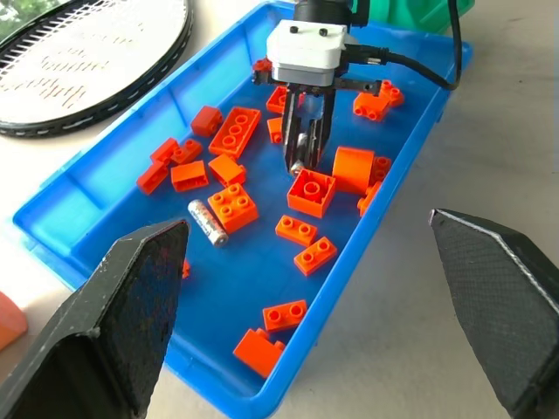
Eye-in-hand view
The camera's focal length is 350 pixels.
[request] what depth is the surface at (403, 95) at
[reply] Around 33.8 cm.
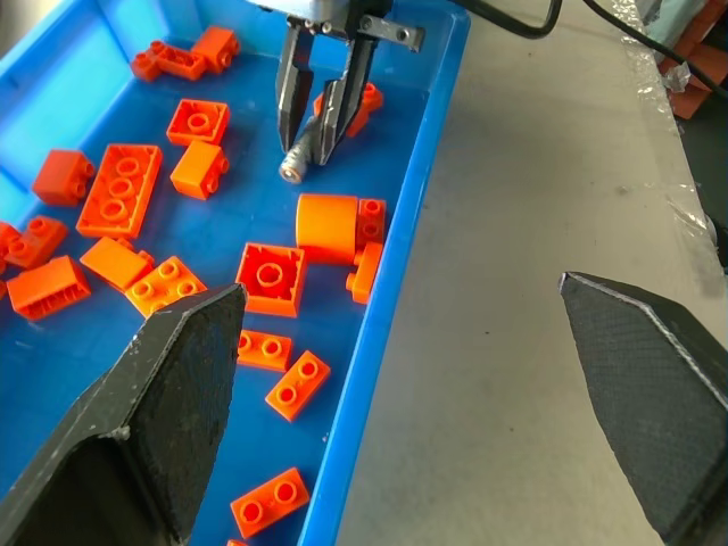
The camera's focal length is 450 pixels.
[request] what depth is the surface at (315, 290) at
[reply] Around 23.5 cm.
